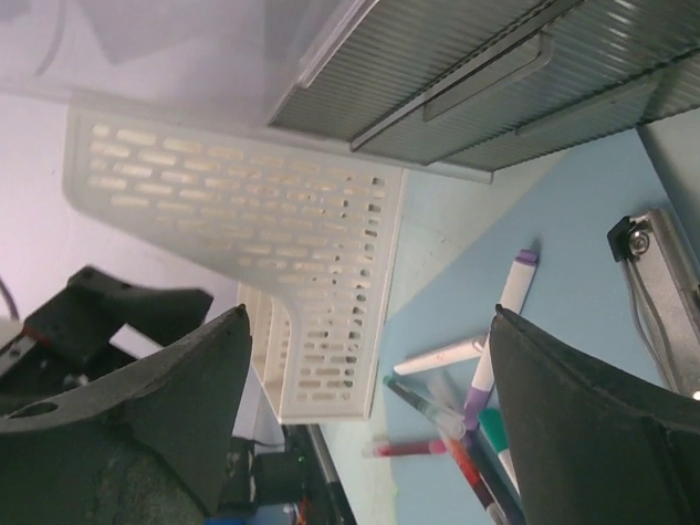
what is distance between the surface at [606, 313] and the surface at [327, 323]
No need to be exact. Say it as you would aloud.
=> Twenty-six centimetres
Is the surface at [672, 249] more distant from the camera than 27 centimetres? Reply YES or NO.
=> NO
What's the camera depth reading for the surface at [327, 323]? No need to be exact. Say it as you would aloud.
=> Forty-four centimetres
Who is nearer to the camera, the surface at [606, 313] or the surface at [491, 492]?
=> The surface at [606, 313]
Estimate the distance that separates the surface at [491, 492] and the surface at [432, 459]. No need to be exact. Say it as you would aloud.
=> Eight centimetres
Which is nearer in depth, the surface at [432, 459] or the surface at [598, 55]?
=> The surface at [598, 55]
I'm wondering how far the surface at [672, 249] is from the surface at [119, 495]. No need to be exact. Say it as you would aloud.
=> Twenty-one centimetres
